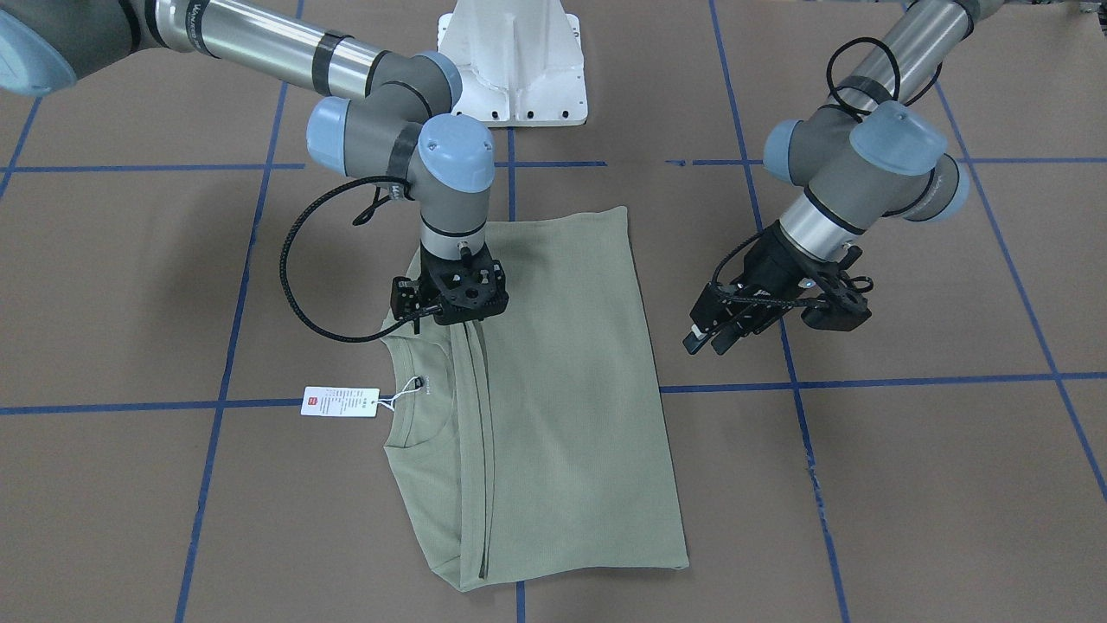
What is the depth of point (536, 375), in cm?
83.6
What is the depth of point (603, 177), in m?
1.00
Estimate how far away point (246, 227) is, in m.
0.93
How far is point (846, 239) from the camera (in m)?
0.60
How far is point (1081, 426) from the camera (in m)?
0.85
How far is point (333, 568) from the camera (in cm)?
73.1
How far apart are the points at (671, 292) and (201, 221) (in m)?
0.73
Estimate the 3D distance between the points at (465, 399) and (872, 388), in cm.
58.0
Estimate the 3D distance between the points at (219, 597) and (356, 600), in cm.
16.4
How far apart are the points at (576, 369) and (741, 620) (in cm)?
37.4
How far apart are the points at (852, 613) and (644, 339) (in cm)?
42.8
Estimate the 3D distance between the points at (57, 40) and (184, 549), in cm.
58.8
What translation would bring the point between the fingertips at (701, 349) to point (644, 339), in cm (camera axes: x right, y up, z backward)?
-5.3, 0.7, -12.4
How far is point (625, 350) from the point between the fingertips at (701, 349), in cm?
14.0
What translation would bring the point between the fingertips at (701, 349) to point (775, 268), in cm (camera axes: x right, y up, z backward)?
4.9, 9.1, 11.6
